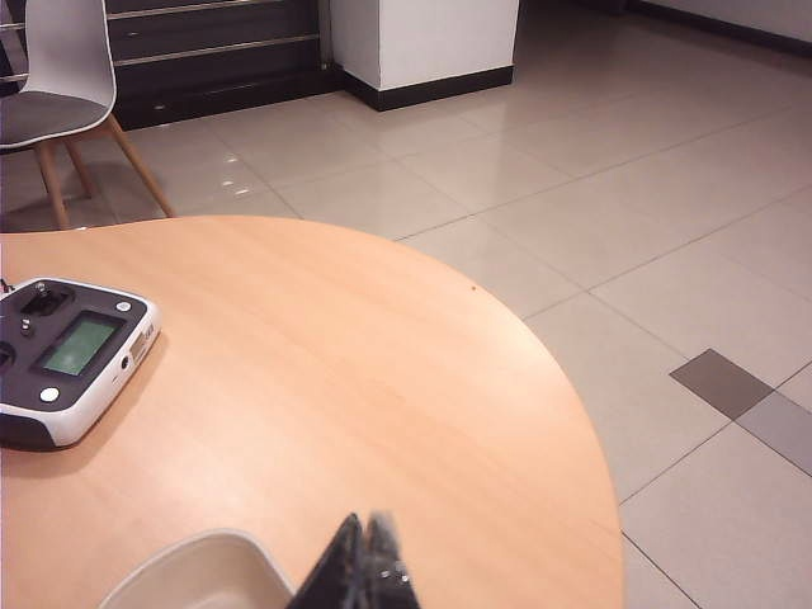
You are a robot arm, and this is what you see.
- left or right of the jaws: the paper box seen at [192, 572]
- left
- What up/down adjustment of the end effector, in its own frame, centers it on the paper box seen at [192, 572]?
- down by 11.3 inches
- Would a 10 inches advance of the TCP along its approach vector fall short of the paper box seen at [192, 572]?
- nope
